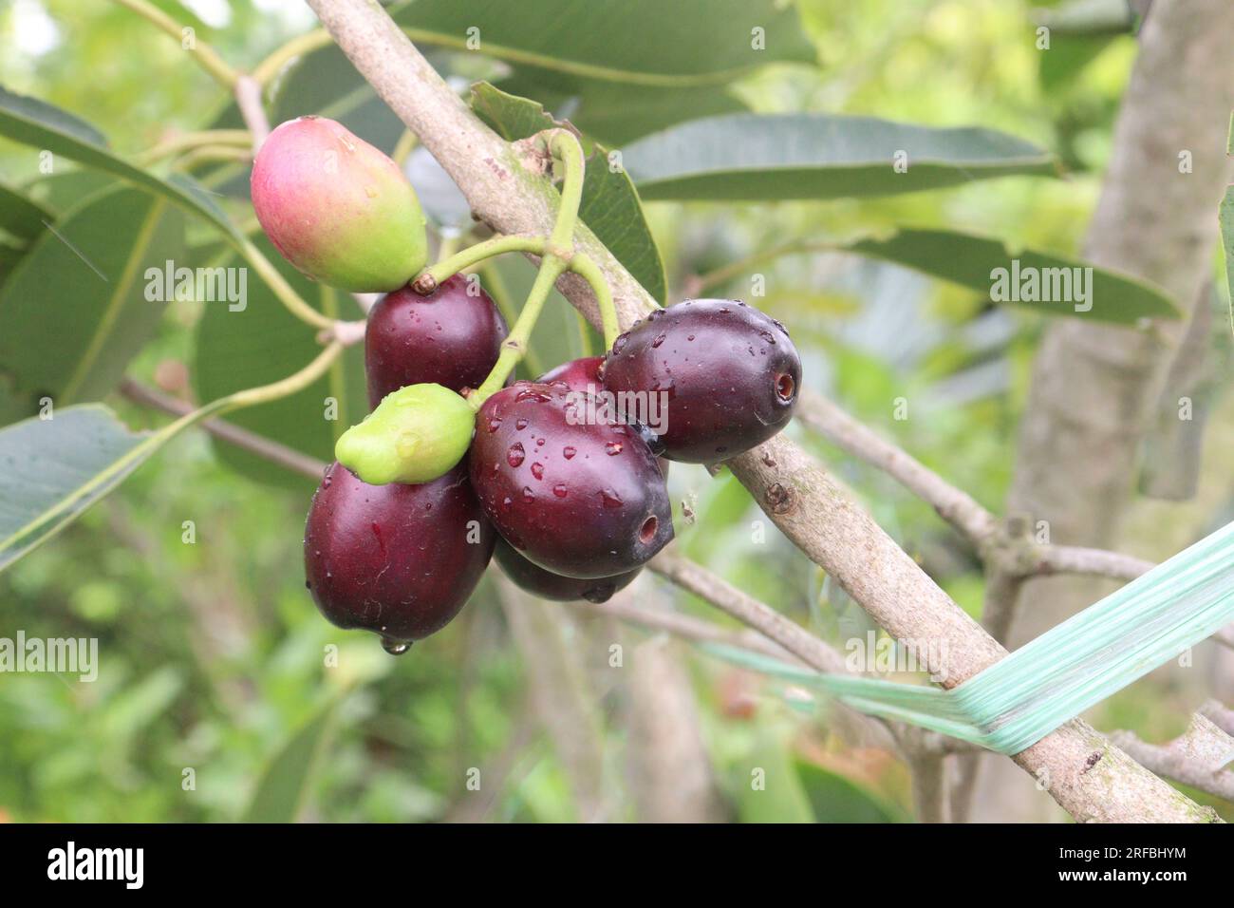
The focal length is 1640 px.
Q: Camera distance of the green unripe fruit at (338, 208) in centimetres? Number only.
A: 20.4
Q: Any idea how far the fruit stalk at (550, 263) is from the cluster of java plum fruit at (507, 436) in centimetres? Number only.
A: 2.1
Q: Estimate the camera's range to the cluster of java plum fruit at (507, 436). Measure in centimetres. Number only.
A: 19.6
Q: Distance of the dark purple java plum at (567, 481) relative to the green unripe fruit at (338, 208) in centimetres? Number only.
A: 4.5
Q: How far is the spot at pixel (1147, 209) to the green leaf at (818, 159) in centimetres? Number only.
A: 10.1
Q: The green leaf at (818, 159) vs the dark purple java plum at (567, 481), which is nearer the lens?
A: dark purple java plum
